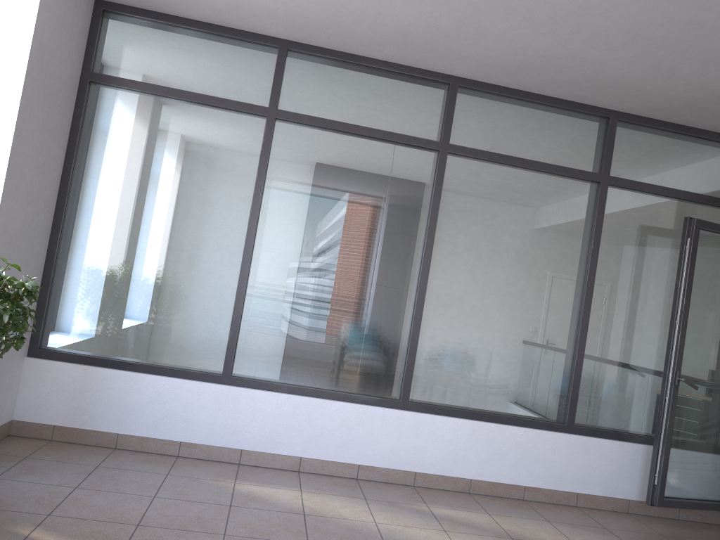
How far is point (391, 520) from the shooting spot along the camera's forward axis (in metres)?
3.53

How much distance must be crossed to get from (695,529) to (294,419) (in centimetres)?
292

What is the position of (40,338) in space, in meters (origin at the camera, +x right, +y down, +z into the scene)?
(-2.07, 0.44, 4.04)

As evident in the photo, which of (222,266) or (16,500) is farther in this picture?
(222,266)

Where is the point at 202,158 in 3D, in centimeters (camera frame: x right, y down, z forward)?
(-107, -76, 424)

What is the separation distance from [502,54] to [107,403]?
340 centimetres

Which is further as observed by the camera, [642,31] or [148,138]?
[148,138]

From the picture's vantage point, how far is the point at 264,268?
4266mm

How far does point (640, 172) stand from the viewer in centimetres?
466

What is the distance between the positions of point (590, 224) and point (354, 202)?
177 cm

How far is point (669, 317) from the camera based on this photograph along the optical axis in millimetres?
4662

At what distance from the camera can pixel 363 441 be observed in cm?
426

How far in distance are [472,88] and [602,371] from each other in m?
2.28

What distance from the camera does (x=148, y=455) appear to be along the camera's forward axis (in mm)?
4002

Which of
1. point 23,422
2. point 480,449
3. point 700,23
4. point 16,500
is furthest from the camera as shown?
point 480,449

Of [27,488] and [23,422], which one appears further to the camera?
[23,422]

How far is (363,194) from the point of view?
4378mm

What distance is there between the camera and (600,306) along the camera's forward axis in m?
4.59

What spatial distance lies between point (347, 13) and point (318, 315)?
6.40 ft

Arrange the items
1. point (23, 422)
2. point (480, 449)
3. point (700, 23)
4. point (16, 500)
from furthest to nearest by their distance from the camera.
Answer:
point (480, 449) > point (23, 422) > point (700, 23) > point (16, 500)

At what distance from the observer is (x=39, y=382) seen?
399cm

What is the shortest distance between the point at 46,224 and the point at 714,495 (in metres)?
4.93

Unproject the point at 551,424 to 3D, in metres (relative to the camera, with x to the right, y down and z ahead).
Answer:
(1.38, 1.11, 4.48)
